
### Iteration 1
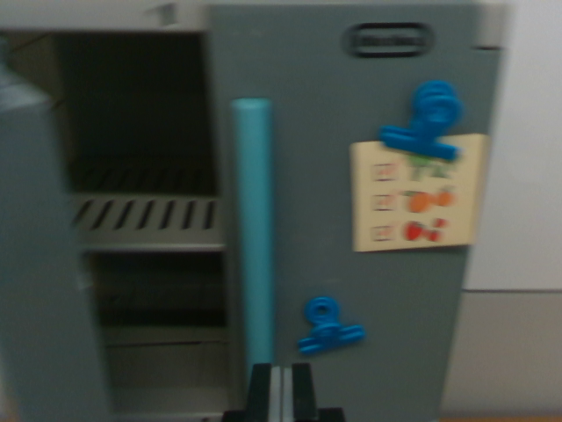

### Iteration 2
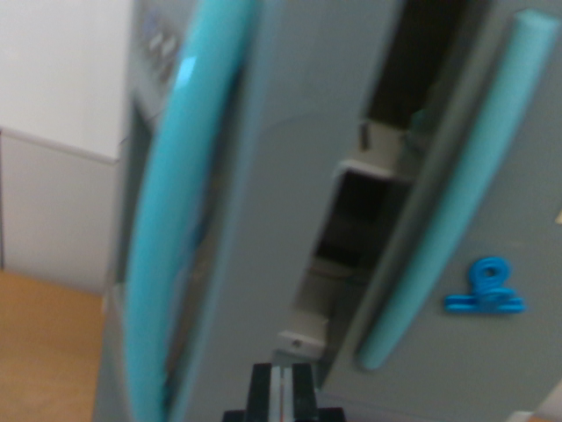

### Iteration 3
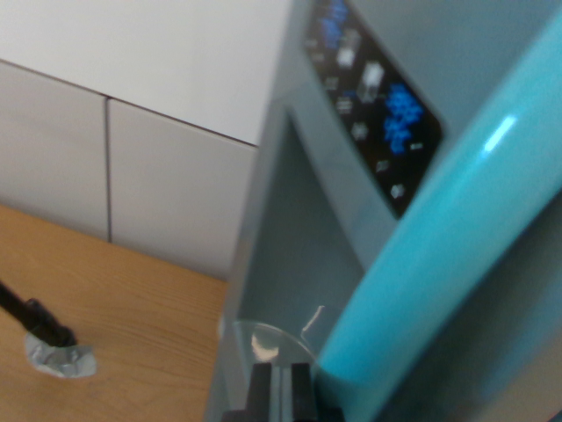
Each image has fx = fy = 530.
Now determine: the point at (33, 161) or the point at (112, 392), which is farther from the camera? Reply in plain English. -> The point at (33, 161) is deeper.
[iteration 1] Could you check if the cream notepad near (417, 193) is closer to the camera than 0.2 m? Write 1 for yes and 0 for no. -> 0
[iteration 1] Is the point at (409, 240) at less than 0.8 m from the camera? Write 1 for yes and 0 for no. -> 1
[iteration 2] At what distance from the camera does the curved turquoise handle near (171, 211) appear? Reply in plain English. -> Approximately 0.212 m.
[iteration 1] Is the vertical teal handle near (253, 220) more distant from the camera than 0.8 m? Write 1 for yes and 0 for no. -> 0
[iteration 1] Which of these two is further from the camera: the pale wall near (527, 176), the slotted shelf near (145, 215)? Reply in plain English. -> I'd go with the pale wall.
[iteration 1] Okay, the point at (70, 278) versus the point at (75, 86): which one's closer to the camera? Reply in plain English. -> Should be the point at (70, 278).
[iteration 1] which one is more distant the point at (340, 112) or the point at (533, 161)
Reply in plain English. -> The more distant is the point at (533, 161).
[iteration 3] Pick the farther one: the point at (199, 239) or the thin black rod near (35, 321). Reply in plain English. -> The point at (199, 239) is further.
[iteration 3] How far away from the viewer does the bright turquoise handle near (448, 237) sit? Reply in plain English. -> Depth: 0.103 m.
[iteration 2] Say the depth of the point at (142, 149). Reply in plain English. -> The point at (142, 149) sits about 0.333 m away.
